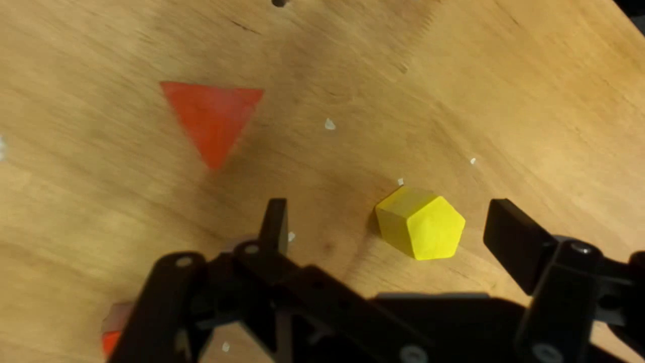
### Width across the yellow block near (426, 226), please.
roughly 5.4 cm

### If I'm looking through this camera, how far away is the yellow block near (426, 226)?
roughly 21.5 cm

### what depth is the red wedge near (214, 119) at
roughly 20.9 cm

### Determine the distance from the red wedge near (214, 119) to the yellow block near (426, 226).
roughly 13.6 cm

